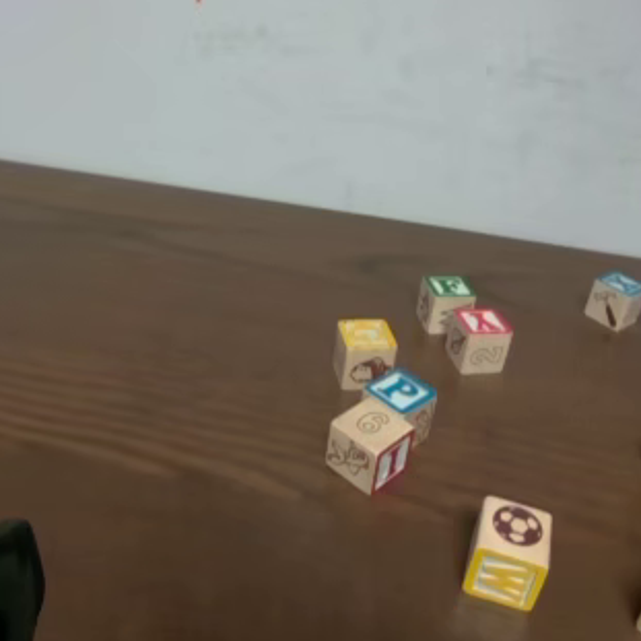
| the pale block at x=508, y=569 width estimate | 3.2 cm. |
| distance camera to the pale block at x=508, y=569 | 27.1 cm. |
